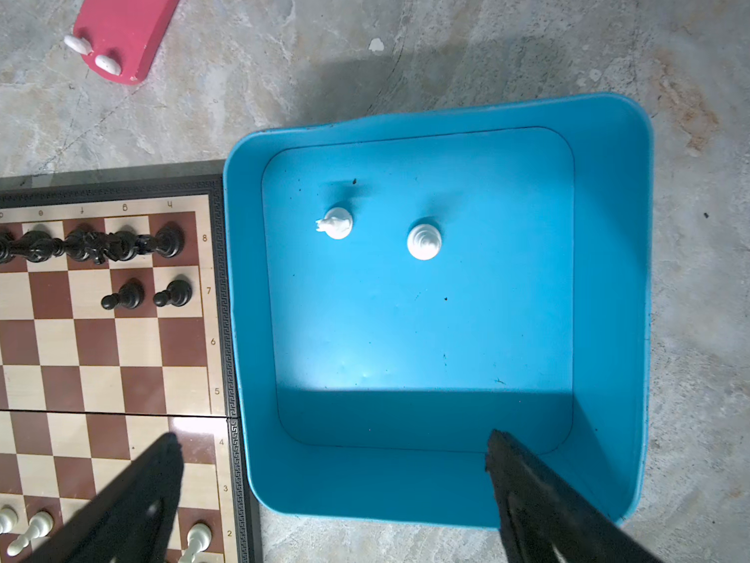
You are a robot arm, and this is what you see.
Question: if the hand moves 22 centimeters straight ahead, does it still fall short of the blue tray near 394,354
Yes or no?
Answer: no

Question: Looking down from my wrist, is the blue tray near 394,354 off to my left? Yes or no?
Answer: no

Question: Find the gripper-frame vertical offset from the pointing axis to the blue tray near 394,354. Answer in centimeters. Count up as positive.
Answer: -5.9

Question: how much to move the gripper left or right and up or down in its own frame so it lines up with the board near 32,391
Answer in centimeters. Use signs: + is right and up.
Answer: (-21.1, -9.8)

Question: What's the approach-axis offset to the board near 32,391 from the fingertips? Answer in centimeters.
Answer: 11.5

